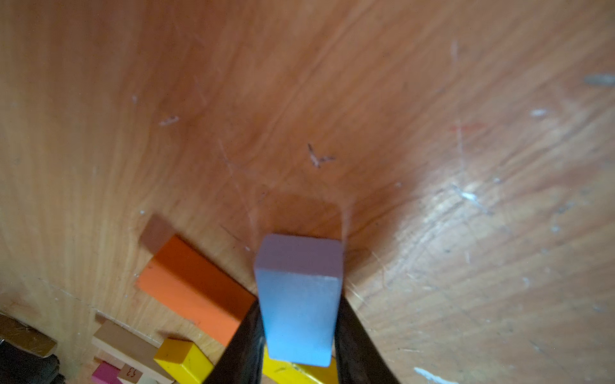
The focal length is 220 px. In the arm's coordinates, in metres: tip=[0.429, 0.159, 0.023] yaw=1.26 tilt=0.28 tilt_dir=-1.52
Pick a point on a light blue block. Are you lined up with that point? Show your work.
Light blue block: pixel (299, 264)
Going straight down, the gripper lands at: (302, 309)
Error right in the image: about 0.000 m
Error up in the image: about 0.035 m
Image right, in the arm's axes = (cos(yaw), sin(yaw)) = (cos(1.26), sin(1.26)) = (0.306, 0.952)
Image up, in the arm's axes = (-sin(yaw), cos(yaw)) = (-0.952, 0.306)
Move = error right * image right + error up * image up = 0.000 * (0.306, 0.952) + 0.035 * (-0.952, 0.306) = (-0.033, 0.011) m
Goal = tip + move = (0.429, 0.159) + (-0.033, 0.011) = (0.396, 0.170) m
Distance to move = sqrt((-0.033)^2 + 0.011^2) = 0.035 m
Lined up (within 0.02 m)? 0.035 >= 0.02, so no
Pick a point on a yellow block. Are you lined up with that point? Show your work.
Yellow block: pixel (180, 356)
Going straight down, the gripper lands at: (302, 309)
Error right in the image: about -0.092 m
Error up in the image: about -0.093 m
Image right, in the arm's axes = (cos(yaw), sin(yaw)) = (cos(1.26), sin(1.26)) = (0.306, 0.952)
Image up, in the arm's axes = (-sin(yaw), cos(yaw)) = (-0.952, 0.306)
Move = error right * image right + error up * image up = -0.092 * (0.306, 0.952) + (-0.093) * (-0.952, 0.306) = (0.060, -0.116) m
Goal = tip + move = (0.429, 0.159) + (0.060, -0.116) = (0.489, 0.043) m
Distance to move = sqrt(0.060^2 + (-0.116)^2) = 0.131 m
Lined up (within 0.02 m)? 0.131 >= 0.02, so no
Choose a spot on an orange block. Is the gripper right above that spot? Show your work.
Orange block: pixel (180, 277)
Going straight down, the gripper lands at: (302, 309)
Error right in the image: about -0.053 m
Error up in the image: about 0.011 m
Image right, in the arm's axes = (cos(yaw), sin(yaw)) = (cos(1.26), sin(1.26)) = (0.306, 0.952)
Image up, in the arm's axes = (-sin(yaw), cos(yaw)) = (-0.952, 0.306)
Move = error right * image right + error up * image up = -0.053 * (0.306, 0.952) + 0.011 * (-0.952, 0.306) = (-0.027, -0.047) m
Goal = tip + move = (0.429, 0.159) + (-0.027, -0.047) = (0.402, 0.112) m
Distance to move = sqrt((-0.027)^2 + (-0.047)^2) = 0.054 m
Lined up (within 0.02 m)? 0.054 >= 0.02, so no
